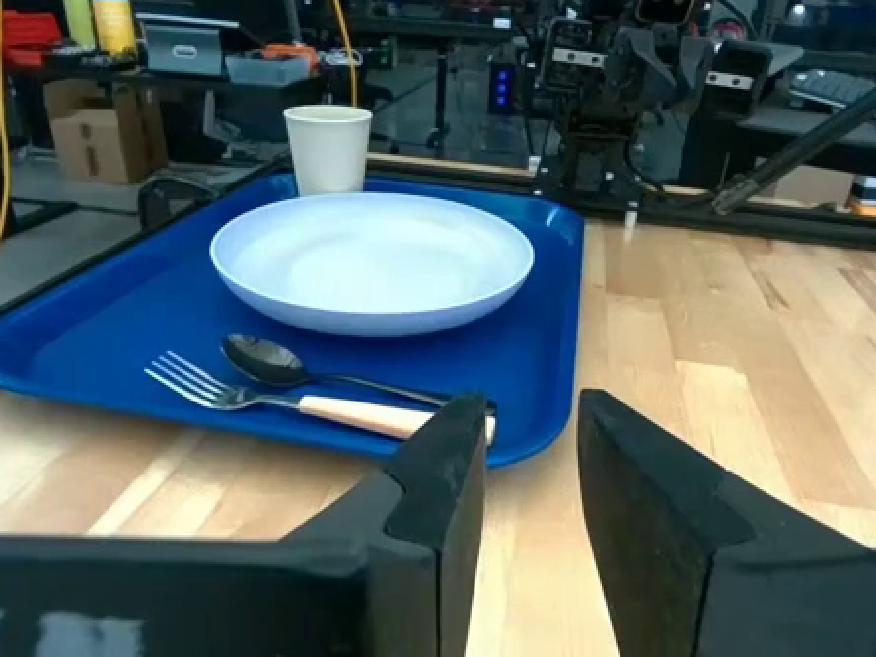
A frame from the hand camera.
(1) Is the gripper currently to the right of the spoon, so that it must move left?
Solution: yes
(2) The fork: nearer than 59 cm to the end effector's fingertips?
Solution: yes
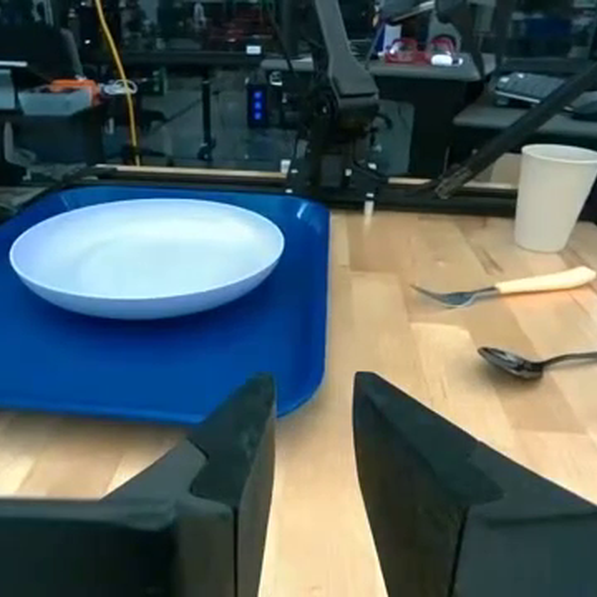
(3) Is the gripper currently to the right of the spoon at x=521, y=367, so that it must move left?
Solution: no
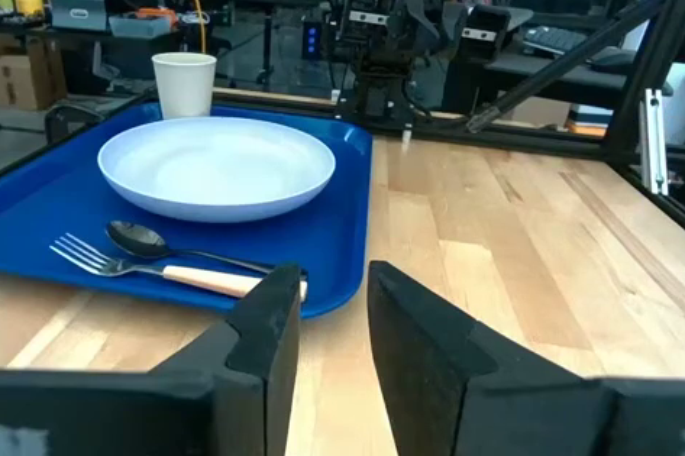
(4) Is the gripper currently to the right of the spoon, so that it must move left?
Solution: yes
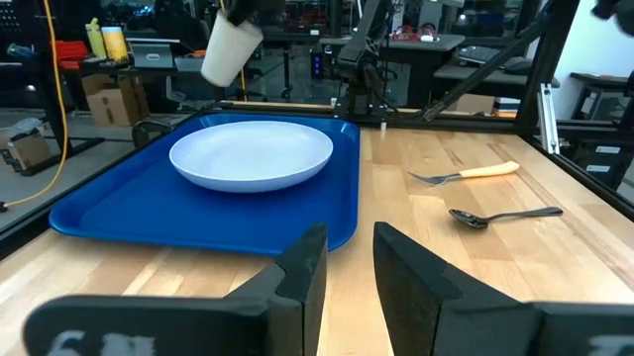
(5) Is the gripper currently to the right of the spoon at x=478, y=222, so that it must move left?
Solution: no
